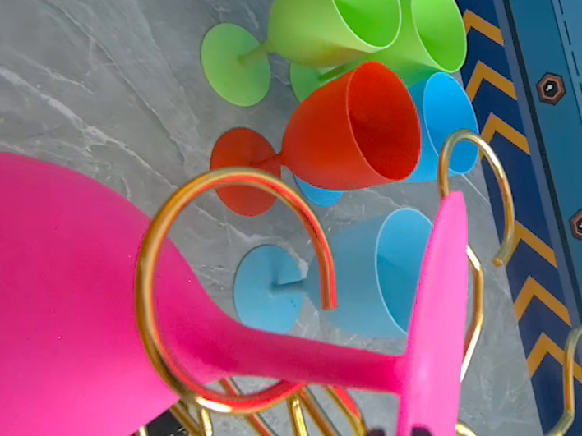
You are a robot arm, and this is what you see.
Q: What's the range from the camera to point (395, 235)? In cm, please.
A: 40.6cm
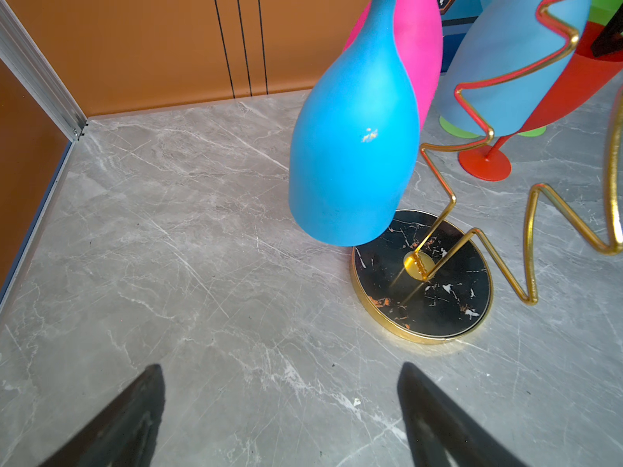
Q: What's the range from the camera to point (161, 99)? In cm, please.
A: 52.1cm
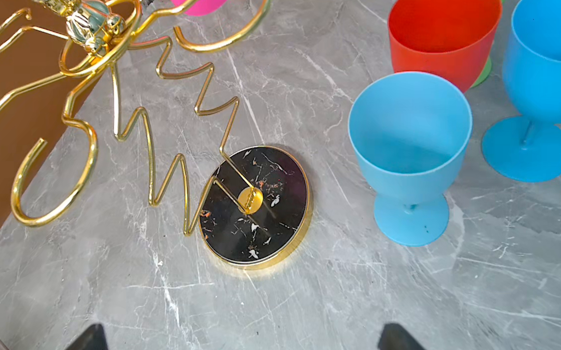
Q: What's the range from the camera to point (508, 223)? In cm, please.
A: 36.4cm
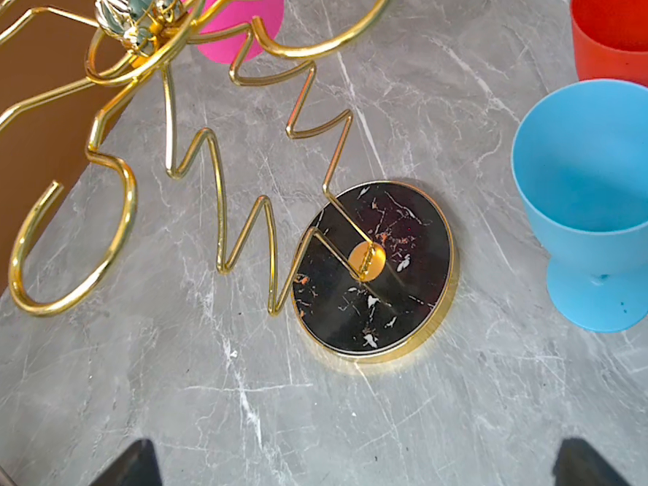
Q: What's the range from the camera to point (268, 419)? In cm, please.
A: 44.7cm
